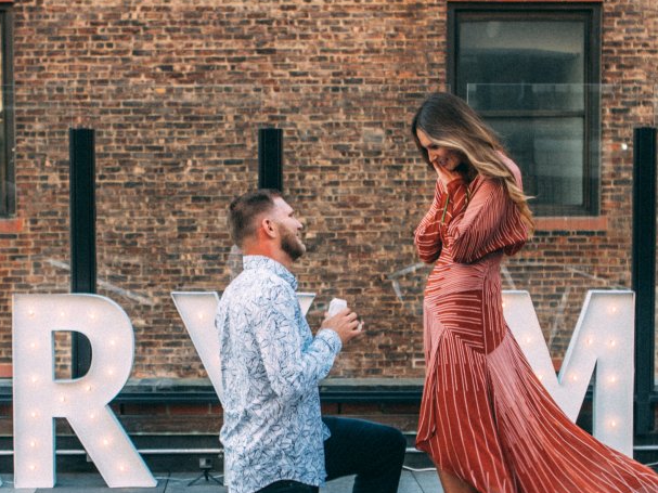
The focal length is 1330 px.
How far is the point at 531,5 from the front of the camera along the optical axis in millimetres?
12726

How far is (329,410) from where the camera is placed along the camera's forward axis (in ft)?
30.0

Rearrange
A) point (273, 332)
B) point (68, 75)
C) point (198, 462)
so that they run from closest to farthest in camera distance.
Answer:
1. point (273, 332)
2. point (198, 462)
3. point (68, 75)

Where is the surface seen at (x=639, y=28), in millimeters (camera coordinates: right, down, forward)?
(2835, -1991, 12669)

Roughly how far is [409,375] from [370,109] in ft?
5.93

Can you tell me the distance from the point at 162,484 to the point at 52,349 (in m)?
1.12

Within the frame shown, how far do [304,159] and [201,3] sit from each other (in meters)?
3.89

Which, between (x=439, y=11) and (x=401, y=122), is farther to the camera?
(x=439, y=11)

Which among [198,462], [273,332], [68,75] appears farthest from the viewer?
[68,75]

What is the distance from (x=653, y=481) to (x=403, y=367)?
350 centimetres

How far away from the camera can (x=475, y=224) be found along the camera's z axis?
5263 millimetres

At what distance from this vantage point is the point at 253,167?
894 centimetres

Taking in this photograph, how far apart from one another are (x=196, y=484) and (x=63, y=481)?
0.85 m

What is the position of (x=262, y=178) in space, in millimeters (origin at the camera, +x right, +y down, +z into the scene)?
(-442, -451, 8883)

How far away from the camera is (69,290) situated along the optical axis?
8.71 m

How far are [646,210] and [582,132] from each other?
74 centimetres

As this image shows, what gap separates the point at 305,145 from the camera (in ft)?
29.4

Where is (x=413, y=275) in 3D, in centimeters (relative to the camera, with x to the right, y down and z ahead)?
(56, 20, 899)

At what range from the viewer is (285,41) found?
12362 millimetres

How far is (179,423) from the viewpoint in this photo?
8736 mm

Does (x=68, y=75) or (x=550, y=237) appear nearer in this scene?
(x=550, y=237)

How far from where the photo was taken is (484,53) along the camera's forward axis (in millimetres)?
12776

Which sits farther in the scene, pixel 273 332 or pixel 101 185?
pixel 101 185
